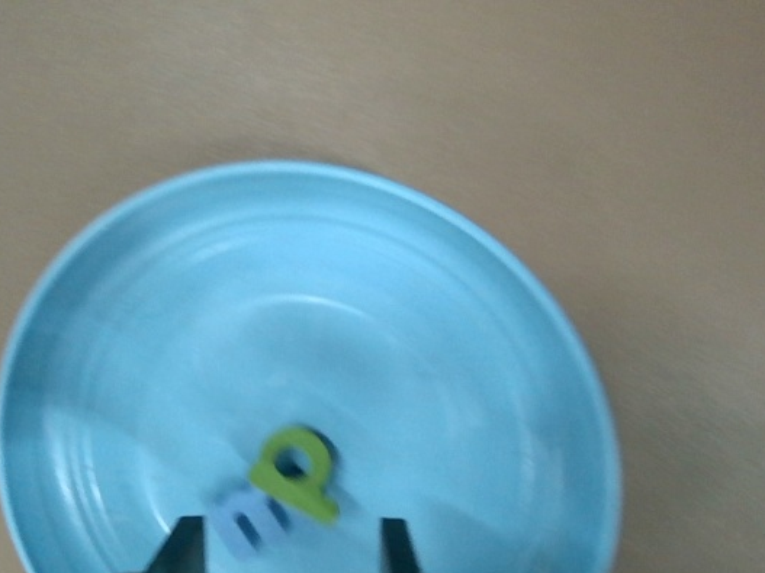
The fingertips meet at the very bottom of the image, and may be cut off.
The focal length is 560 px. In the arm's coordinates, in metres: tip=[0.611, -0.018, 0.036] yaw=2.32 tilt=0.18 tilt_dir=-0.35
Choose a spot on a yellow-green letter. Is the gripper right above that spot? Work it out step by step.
Yellow-green letter: pixel (296, 473)
Going straight down, the gripper lands at: (312, 513)
Error right in the image: about -0.005 m
Error up in the image: about 0.015 m
Image right, in the arm's axes = (cos(yaw), sin(yaw)) = (cos(2.32), sin(2.32)) = (-0.681, 0.732)
Image up, in the arm's axes = (-sin(yaw), cos(yaw)) = (-0.732, -0.681)
Move = error right * image right + error up * image up = -0.005 * (-0.681, 0.732) + 0.015 * (-0.732, -0.681) = (-0.008, -0.014) m
Goal = tip + move = (0.611, -0.018) + (-0.008, -0.014) = (0.603, -0.032) m
Distance to move = sqrt((-0.008)^2 + (-0.014)^2) = 0.016 m
Lined up (within 0.02 m)? 0.016 < 0.02, so yes
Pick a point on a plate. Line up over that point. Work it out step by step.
Plate: pixel (439, 350)
Going straight down, the gripper lands at: (312, 513)
Error right in the image: about 0.043 m
Error up in the image: about 0.060 m
Image right, in the arm's axes = (cos(yaw), sin(yaw)) = (cos(2.32), sin(2.32)) = (-0.681, 0.732)
Image up, in the arm's axes = (-sin(yaw), cos(yaw)) = (-0.732, -0.681)
Move = error right * image right + error up * image up = 0.043 * (-0.681, 0.732) + 0.060 * (-0.732, -0.681) = (-0.073, -0.009) m
Goal = tip + move = (0.611, -0.018) + (-0.073, -0.009) = (0.538, -0.027) m
Distance to move = sqrt((-0.073)^2 + (-0.009)^2) = 0.074 m
Lined up to begin with (within 0.02 m)? 0.074 >= 0.02, so no
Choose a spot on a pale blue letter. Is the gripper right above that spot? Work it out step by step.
Pale blue letter: pixel (244, 524)
Going straight down, the gripper lands at: (312, 513)
Error right in the image: about -0.025 m
Error up in the image: about -0.007 m
Image right, in the arm's axes = (cos(yaw), sin(yaw)) = (cos(2.32), sin(2.32)) = (-0.681, 0.732)
Image up, in the arm's axes = (-sin(yaw), cos(yaw)) = (-0.732, -0.681)
Move = error right * image right + error up * image up = -0.025 * (-0.681, 0.732) + (-0.007) * (-0.732, -0.681) = (0.022, -0.014) m
Goal = tip + move = (0.611, -0.018) + (0.022, -0.014) = (0.633, -0.032) m
Distance to move = sqrt(0.022^2 + (-0.014)^2) = 0.026 m
Lined up (within 0.02 m)? 0.026 >= 0.02, so no
